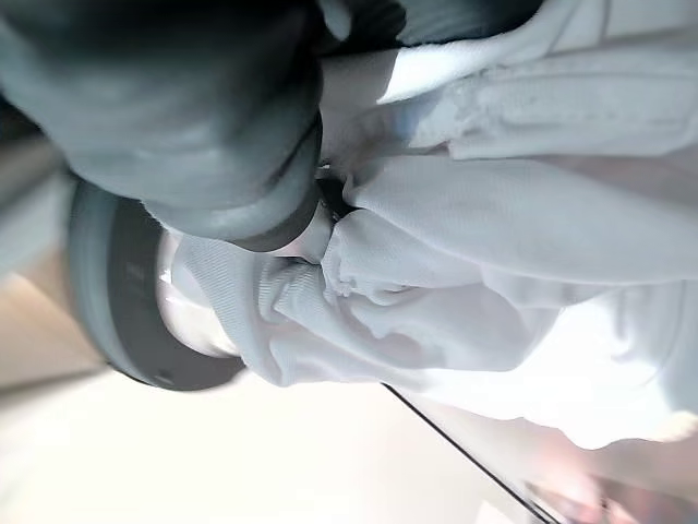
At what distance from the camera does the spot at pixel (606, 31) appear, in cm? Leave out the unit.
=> 9.3
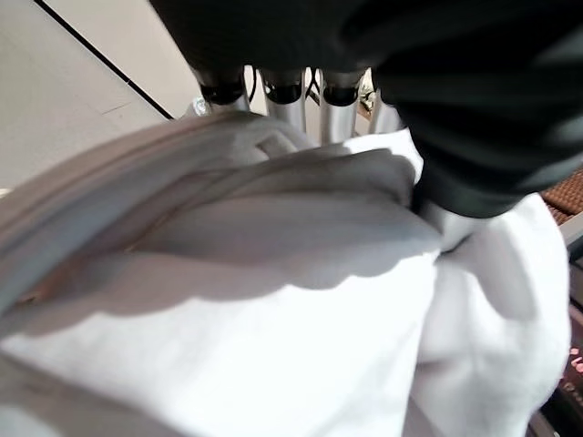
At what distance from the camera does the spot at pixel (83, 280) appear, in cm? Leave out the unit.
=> 7.9
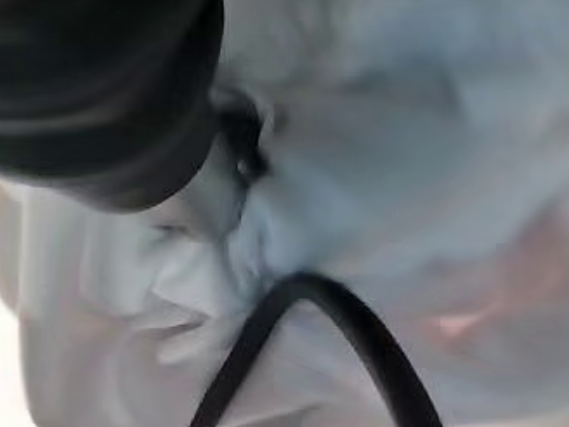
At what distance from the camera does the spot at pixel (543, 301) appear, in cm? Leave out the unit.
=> 16.2
